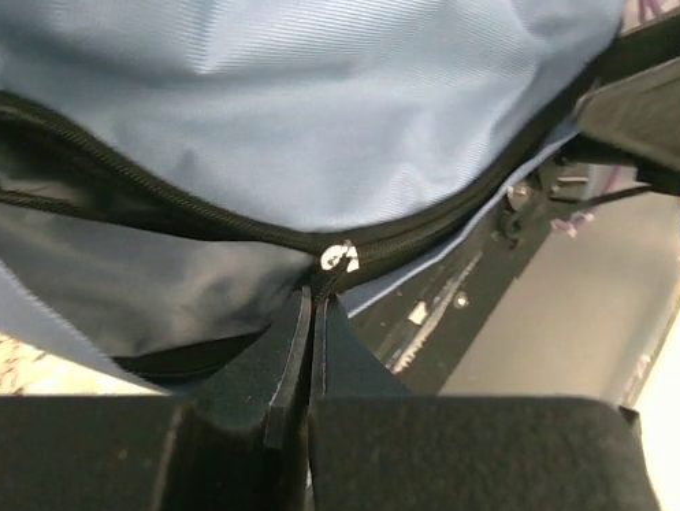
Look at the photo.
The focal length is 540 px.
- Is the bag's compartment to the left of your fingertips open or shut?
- It is partly open.
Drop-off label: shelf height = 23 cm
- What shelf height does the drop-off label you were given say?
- 23 cm
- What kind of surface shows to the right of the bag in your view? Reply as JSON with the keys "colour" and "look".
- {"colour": "pale grey", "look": "smooth and plain"}
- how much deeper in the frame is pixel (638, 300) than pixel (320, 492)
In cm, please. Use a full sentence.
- The camera's distance to pixel (638, 300) is greater than its distance to pixel (320, 492) by 68.3 cm.
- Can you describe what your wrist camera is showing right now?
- My dark gripper fingers are closed together at the zipper pull of a blue-grey fabric bag with black zipper trim, with a dark strip and a pale grey surface behind it.
